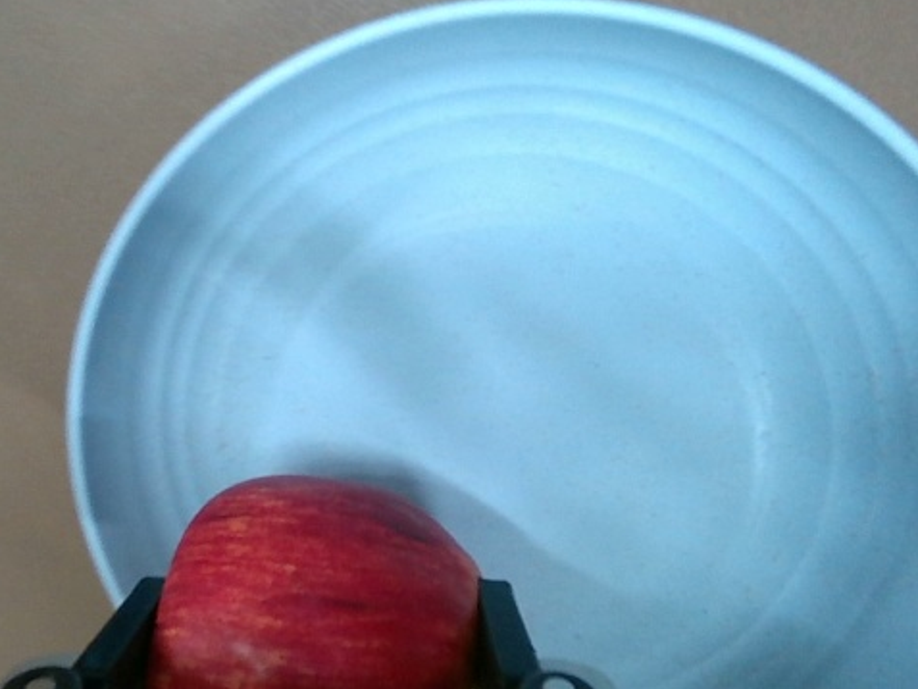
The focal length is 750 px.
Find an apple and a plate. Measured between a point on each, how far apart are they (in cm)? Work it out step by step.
Apple: pixel (314, 651), depth ≈ 12.3 cm
Plate: pixel (584, 274), depth ≈ 16.3 cm
Gap across the image ≈ 8.7 cm
Depth gap = 16.3 - 12.3 = 4.0 cm
Total distance = sqrt(gap across the image^2 + depth gap^2) = sqrt(8.7^2 + 4.0^2) = 9.6 cm
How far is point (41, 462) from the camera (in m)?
0.214
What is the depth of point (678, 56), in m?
0.137
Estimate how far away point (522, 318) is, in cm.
16.9
